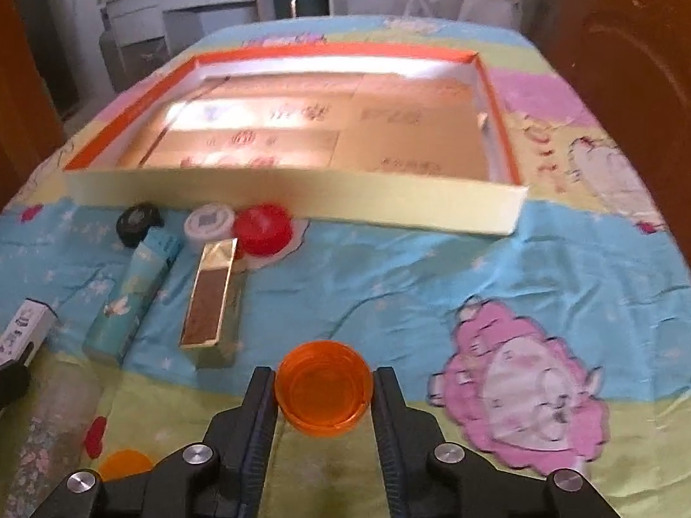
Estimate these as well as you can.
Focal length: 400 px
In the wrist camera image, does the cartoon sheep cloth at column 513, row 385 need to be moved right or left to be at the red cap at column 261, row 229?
Left.
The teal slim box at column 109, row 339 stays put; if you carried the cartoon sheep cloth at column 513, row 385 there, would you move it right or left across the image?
Left.
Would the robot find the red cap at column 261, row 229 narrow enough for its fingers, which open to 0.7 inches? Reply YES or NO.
NO.
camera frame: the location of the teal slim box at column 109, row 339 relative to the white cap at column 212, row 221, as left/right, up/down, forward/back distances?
Left by 1.6 inches / down by 2.3 inches / back by 1.6 inches.
